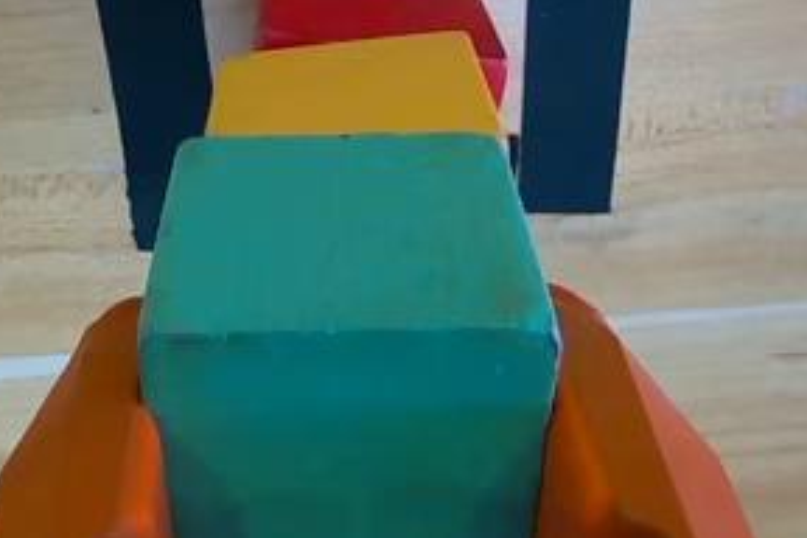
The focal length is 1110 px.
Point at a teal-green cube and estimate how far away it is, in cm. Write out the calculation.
Position in the image: (348, 326)
Opposite edges: (141, 371), (556, 371)
Size in pixels = 556 - 141 = 415 px
Physical size ≈ 4.1 cm
Depth = focal length · physical size / size in pixels = 1110 · 4.1 / 415 = 11.0 cm
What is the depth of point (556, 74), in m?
0.218
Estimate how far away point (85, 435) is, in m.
0.110
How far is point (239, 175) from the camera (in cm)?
12.7
